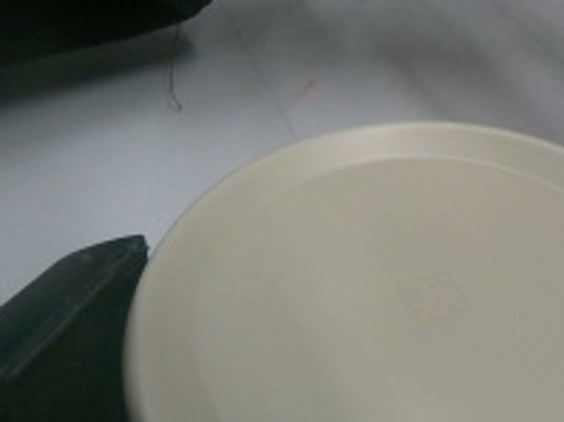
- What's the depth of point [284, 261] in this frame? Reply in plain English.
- Maybe 8.3 cm.
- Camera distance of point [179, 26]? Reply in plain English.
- Looks like 23.3 cm.
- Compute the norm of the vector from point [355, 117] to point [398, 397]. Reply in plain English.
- My estimate is 13.1 cm.
